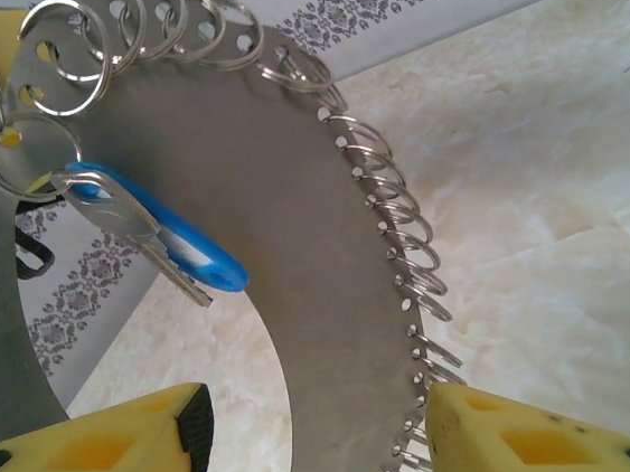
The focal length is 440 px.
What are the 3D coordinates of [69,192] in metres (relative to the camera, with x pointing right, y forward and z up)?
(-0.054, 0.097, 0.010)

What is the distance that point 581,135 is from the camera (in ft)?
0.921

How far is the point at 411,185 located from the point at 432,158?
0.030 meters

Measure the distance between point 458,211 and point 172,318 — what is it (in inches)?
15.71

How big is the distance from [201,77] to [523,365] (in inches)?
7.98

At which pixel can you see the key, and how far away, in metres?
(156, 243), 0.105 metres

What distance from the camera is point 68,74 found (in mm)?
95

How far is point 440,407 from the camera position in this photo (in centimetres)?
8.4

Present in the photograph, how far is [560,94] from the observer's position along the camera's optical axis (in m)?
0.316

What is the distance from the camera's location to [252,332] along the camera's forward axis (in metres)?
0.416

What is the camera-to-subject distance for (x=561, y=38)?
35.3 cm

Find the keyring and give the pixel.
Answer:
(395, 217)

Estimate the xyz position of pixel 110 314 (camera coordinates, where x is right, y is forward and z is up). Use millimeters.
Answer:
(-333, 713, -128)

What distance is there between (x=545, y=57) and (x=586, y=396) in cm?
27.6

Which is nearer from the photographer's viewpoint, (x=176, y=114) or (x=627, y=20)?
(x=176, y=114)

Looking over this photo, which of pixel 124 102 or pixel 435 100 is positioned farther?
pixel 435 100

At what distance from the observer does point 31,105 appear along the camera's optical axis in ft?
0.301

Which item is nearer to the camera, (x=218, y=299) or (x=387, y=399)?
(x=387, y=399)

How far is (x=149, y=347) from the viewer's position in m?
0.565
